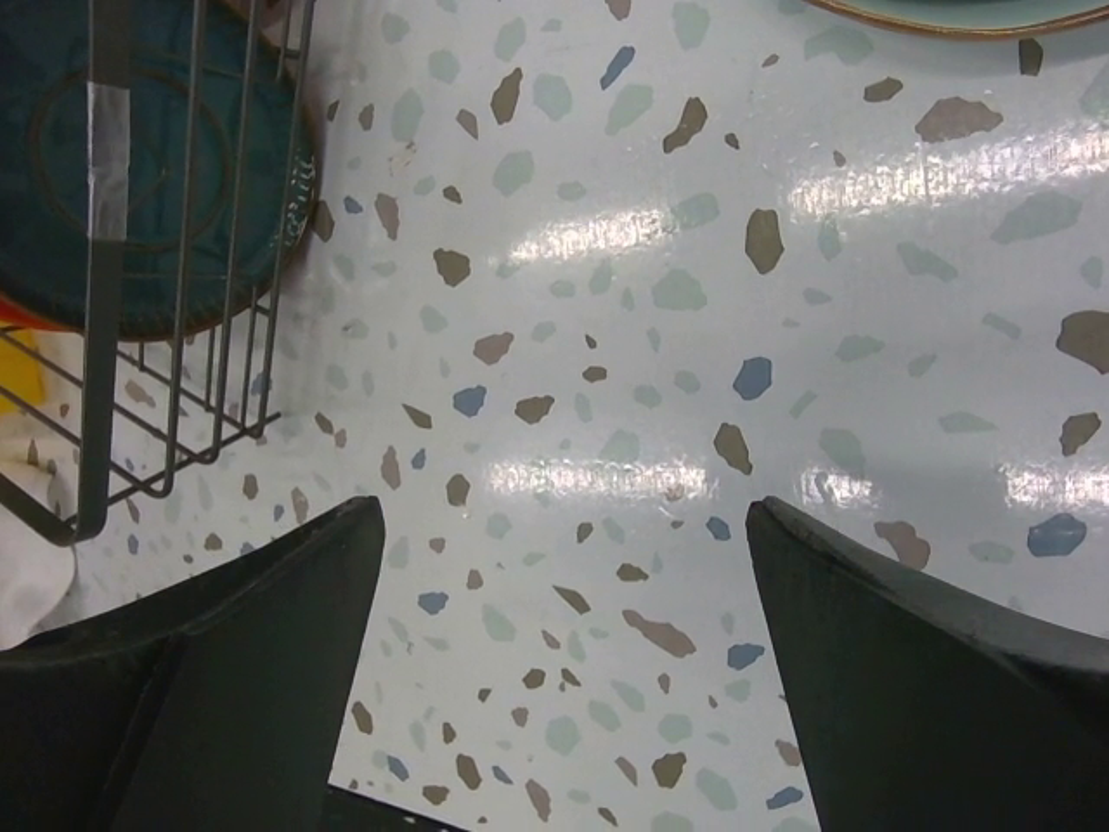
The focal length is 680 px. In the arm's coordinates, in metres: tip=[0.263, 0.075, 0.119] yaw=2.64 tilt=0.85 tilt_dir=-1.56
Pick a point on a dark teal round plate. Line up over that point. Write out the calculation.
Dark teal round plate: pixel (44, 33)
Spot straight below the gripper: (715, 433)
Error right in the picture ≈ -0.197 m
Error up in the picture ≈ 0.134 m
Picture right, in the arm's axes = (cos(yaw), sin(yaw)) = (cos(2.64), sin(2.64)) = (-0.877, 0.481)
Picture up, in the arm's axes = (-sin(yaw), cos(yaw)) = (-0.481, -0.877)
Move = error right × picture right + error up × picture up = -0.197 × (-0.877, 0.481) + 0.134 × (-0.481, -0.877) = (0.108, -0.212) m
Goal = tip + move = (0.263, 0.075) + (0.108, -0.212) = (0.371, -0.137) m
Distance to move = √(0.108² + (-0.212)²) = 0.238 m
Lined up before the move (within 0.02 m)? 0.238 ≥ 0.02, so no
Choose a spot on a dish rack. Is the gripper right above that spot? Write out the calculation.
Dish rack: pixel (175, 399)
Spot straight below the gripper: (715, 433)
Error right in the picture ≈ -0.189 m
Error up in the picture ≈ 0.009 m
Picture right, in the arm's axes = (cos(yaw), sin(yaw)) = (cos(2.64), sin(2.64)) = (-0.877, 0.481)
Picture up, in the arm's axes = (-sin(yaw), cos(yaw)) = (-0.481, -0.877)
Move = error right × picture right + error up × picture up = -0.189 × (-0.877, 0.481) + 0.009 × (-0.481, -0.877) = (0.161, -0.099) m
Goal = tip + move = (0.263, 0.075) + (0.161, -0.099) = (0.424, -0.024) m
Distance to move = √(0.161² + (-0.099)²) = 0.189 m
Lined up (within 0.02 m)? 0.189 ≥ 0.02, so no
